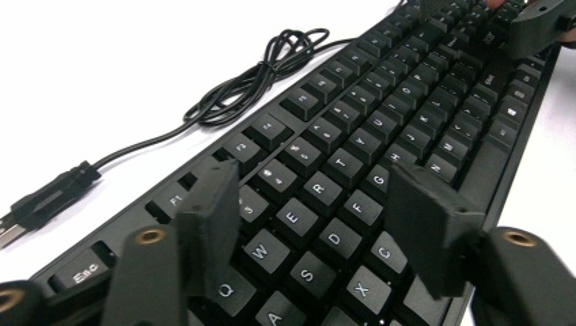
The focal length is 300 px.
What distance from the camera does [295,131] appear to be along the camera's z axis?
0.505ft

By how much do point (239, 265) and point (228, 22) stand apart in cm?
20.6

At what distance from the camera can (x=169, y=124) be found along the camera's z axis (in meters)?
0.171

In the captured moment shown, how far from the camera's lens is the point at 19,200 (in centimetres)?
12.5

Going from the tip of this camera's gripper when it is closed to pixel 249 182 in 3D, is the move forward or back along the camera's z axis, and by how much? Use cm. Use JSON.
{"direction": "forward", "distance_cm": 1.9}

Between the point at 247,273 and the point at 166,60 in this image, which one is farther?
the point at 166,60

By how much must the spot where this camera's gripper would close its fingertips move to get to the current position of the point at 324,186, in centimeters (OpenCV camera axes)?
(0.7, 0.3, 2.0)

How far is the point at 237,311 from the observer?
0.100m

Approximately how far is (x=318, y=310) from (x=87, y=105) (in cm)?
16.9

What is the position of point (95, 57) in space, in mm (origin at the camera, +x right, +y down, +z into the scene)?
(-130, -71, 198)

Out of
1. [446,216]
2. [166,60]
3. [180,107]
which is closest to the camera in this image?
[446,216]

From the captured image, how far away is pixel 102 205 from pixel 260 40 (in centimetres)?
16.4

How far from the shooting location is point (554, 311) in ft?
0.153

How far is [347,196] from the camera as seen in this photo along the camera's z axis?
138mm

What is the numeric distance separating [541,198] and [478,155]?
5.0 centimetres

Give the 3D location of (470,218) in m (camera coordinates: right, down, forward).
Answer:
(0.040, 0.012, 0.063)

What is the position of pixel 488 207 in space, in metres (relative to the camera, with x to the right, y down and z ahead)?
(0.101, 0.022, 0.147)

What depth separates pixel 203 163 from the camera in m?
0.129

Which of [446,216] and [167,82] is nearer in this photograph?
[446,216]

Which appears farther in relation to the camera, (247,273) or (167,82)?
(167,82)

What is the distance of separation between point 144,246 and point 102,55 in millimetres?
192

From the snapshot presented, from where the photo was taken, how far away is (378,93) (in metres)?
0.178

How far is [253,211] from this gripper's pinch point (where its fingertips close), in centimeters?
2.8

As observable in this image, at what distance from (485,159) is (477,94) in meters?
0.057

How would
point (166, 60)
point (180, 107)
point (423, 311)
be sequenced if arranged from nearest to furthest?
1. point (423, 311)
2. point (180, 107)
3. point (166, 60)

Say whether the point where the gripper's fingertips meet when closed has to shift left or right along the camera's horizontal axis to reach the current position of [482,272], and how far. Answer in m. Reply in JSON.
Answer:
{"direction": "right", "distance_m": 0.031}

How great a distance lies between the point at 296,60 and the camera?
0.209 meters
